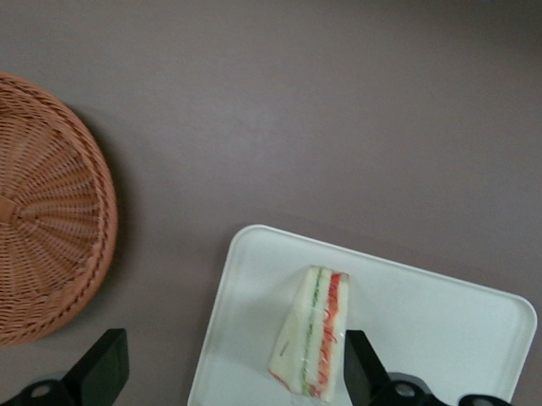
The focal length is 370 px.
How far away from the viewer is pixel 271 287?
43.9cm

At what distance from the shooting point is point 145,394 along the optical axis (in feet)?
1.465

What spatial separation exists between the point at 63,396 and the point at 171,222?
34.3cm

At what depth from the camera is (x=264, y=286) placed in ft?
1.440

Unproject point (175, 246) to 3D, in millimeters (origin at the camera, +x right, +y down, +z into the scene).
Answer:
(-115, 52, 438)

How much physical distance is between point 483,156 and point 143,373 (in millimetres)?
486

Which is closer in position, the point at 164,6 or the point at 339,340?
the point at 339,340

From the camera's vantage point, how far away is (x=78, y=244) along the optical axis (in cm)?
42.2

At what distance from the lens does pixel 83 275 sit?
407 mm

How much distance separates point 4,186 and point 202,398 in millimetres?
345

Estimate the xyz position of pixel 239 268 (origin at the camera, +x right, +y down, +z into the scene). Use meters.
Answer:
(-0.037, 0.079, 0.437)

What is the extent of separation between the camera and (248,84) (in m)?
0.430

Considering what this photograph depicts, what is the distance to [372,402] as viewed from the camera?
9.8cm

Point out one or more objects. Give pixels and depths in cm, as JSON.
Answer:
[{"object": "small triangular white-bread sandwich", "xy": [314, 333], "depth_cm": 37.6}]

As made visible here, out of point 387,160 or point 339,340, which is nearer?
point 339,340

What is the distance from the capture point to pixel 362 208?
0.437 metres

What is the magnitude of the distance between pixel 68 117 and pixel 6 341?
0.826 ft
